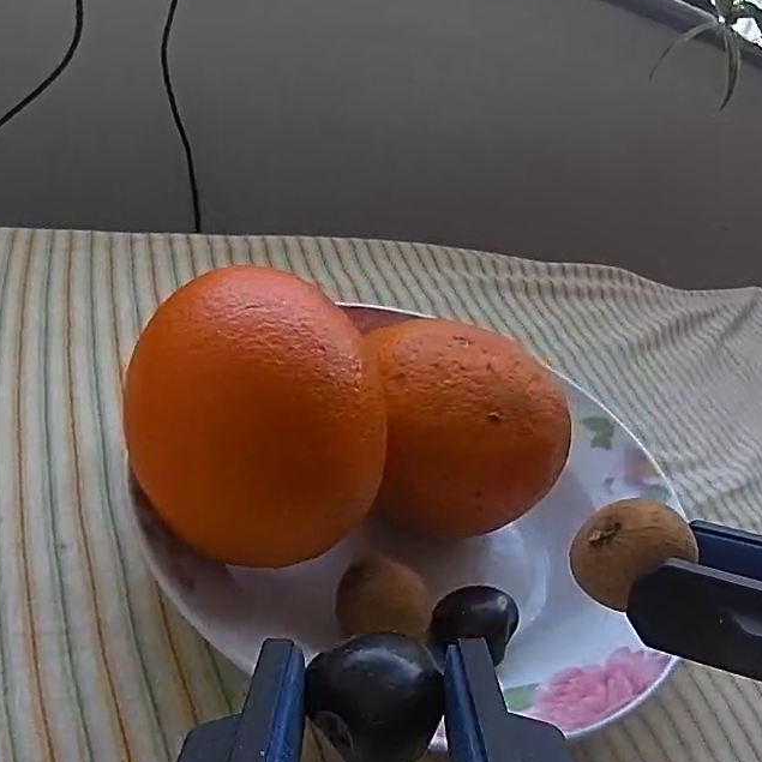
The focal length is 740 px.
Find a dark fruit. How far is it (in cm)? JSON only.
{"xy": [378, 707], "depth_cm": 11.1}
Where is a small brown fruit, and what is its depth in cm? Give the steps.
Pixel: (384, 595)
Edge pixels: (337, 594), (432, 600)
Size in pixels = √((432 - 337)² + (600 - 594)²) = 95 px
Real size ≈ 2.5 cm
Depth = focal length · real size / size in pixels = 740 · 2.5 / 95 = 19.5 cm
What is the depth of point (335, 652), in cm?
11.9
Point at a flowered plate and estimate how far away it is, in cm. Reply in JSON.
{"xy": [612, 443], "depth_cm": 26.1}
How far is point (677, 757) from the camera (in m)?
0.201
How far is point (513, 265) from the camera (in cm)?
41.4
